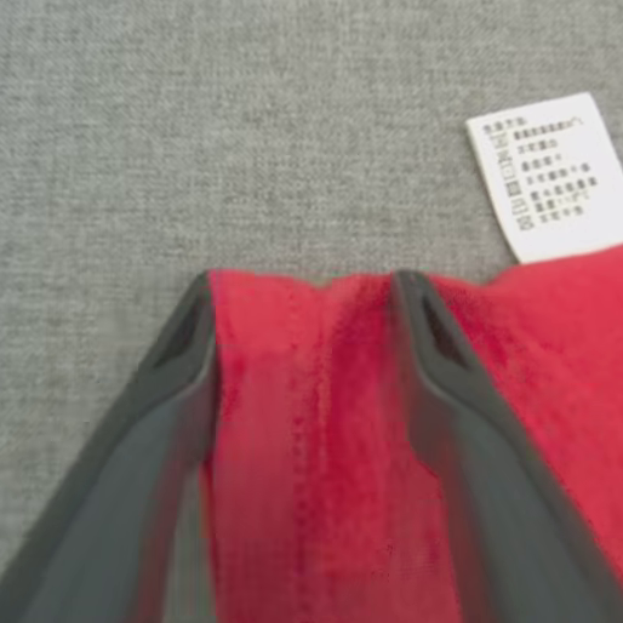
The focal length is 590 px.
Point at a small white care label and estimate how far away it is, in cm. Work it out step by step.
Location: (559, 175)
Endpoints: (533, 103), (584, 252)
Apparent span = √((584 − 533)² + (252 − 103)²) = 157 px
Real span ≈ 2.9 cm
Distance from the camera = focal length × real span / apparent span = 590 × 2.9 / 157 = 10.9 cm
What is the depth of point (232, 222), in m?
0.10
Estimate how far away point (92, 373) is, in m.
0.10
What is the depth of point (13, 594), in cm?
5.7
